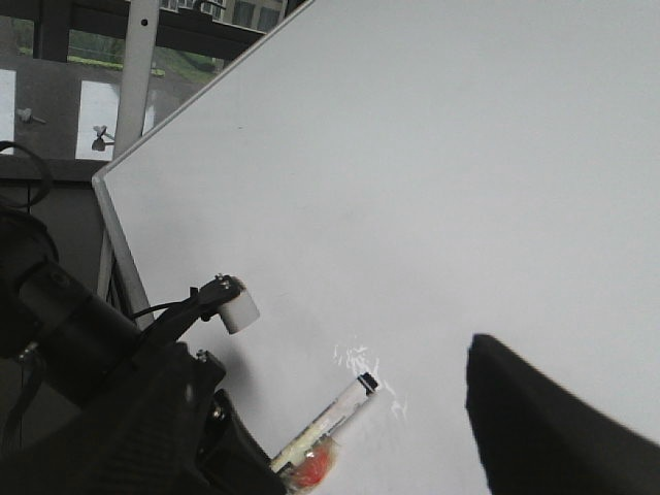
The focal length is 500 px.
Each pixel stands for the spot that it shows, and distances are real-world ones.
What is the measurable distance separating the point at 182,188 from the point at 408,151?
0.322 meters

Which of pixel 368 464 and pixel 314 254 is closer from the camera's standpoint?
pixel 368 464

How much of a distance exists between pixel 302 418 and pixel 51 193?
0.692m

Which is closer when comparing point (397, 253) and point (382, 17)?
point (397, 253)

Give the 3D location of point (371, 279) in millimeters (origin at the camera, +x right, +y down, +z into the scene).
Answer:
(33, 38, 438)

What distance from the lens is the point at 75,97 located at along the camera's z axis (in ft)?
3.532

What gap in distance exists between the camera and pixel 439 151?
0.488m

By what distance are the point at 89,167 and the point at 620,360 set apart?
83.6cm

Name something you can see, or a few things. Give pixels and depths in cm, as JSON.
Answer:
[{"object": "whiteboard", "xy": [433, 186], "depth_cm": 46.6}]

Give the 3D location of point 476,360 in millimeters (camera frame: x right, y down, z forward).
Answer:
(30, 26, 106)

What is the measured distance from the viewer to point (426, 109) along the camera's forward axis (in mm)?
530

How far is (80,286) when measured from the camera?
0.302 meters

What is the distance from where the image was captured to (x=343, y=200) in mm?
512

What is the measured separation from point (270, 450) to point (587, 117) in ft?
1.223

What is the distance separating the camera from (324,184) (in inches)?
21.32

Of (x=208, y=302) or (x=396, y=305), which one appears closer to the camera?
(x=208, y=302)

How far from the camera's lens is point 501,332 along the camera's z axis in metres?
0.357

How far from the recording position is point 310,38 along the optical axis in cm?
74.3
